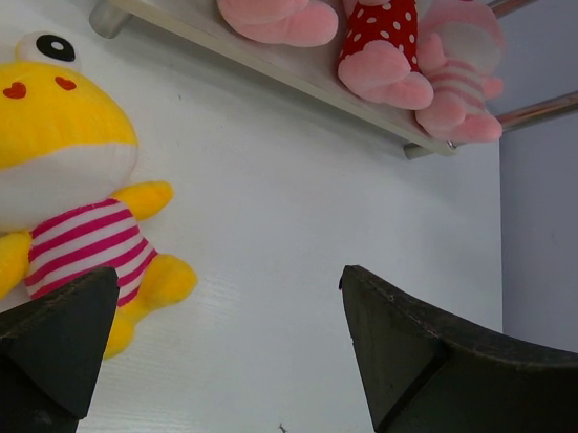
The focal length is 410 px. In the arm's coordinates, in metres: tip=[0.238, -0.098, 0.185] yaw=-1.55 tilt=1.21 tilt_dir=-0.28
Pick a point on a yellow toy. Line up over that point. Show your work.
Yellow toy: pixel (24, 150)
Where the gripper would land: (78, 295)
Gap right in the picture ≈ -0.056 m
Gap up in the picture ≈ 0.068 m
Picture right, in the arm's axes = (cos(yaw), sin(yaw)) = (cos(-1.55), sin(-1.55)) = (0.021, -1.000)
Picture up, in the arm's axes = (-sin(yaw), cos(yaw)) = (1.000, 0.021)
Move = gap right × picture right + gap up × picture up = -0.056 × (0.021, -1.000) + 0.068 × (1.000, 0.021) = (0.067, 0.057) m
Target = tip + move = (0.238, -0.098) + (0.067, 0.057) = (0.305, -0.041) m
Length of the move = √(0.067² + 0.057²) = 0.088 m
Lined up before the move (within 0.02 m)? 0.088 ≥ 0.02, so no
